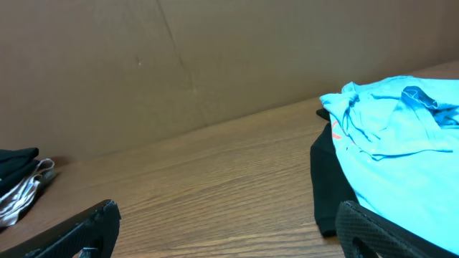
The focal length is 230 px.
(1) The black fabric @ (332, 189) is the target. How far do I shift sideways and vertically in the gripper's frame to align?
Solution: 14.2 centimeters to the right, 13.6 centimeters down.
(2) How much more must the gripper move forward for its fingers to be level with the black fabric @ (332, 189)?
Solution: 18.1 centimeters.
